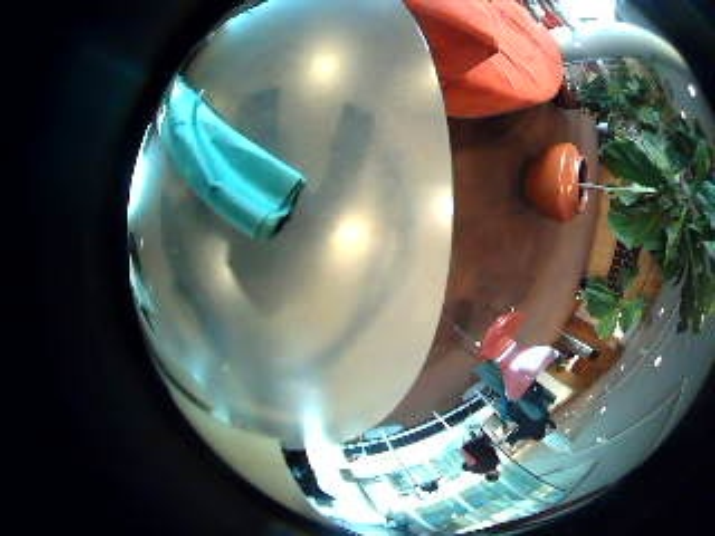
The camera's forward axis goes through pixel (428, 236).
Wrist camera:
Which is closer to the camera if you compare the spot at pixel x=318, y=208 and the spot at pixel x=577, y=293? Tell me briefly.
The spot at pixel x=318, y=208, by the look of it.
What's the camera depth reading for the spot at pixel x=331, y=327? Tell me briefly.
Looks like 9.7 centimetres.
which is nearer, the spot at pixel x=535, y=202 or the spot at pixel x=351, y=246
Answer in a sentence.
The closer one is the spot at pixel x=351, y=246.
